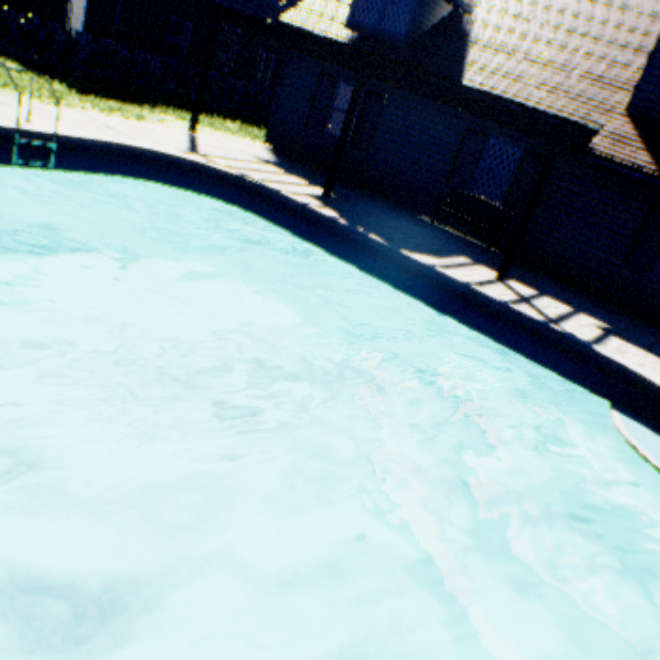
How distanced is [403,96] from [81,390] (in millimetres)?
11887

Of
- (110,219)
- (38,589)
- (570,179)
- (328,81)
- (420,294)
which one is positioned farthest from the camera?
(328,81)

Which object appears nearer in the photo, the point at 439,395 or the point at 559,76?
the point at 439,395

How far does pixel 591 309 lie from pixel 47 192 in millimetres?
11080

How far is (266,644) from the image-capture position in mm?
5859

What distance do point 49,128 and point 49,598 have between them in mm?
8884

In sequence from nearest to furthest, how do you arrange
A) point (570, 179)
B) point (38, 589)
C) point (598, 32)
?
point (38, 589), point (570, 179), point (598, 32)

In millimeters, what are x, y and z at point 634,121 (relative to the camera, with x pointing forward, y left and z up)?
(13134, -6841, 4639)

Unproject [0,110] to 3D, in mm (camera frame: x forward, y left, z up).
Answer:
(11929, 6070, 4066)

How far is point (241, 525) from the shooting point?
7.27 meters

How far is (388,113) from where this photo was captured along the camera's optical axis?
16.9 m

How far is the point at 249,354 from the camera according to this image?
11.5 metres

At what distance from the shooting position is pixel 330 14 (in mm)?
18166

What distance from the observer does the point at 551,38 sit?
1597 cm

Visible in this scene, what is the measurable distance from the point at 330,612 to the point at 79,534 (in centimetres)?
278

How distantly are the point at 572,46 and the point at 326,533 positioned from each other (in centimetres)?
1438

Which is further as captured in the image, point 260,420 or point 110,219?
point 110,219

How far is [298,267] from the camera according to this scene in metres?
13.1

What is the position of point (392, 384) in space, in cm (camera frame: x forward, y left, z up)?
(1162, -125, -109)

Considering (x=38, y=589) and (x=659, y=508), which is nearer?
(x=38, y=589)

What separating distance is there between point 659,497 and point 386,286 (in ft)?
20.2

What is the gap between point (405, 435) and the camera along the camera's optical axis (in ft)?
32.6

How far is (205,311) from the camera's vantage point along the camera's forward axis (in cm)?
1270
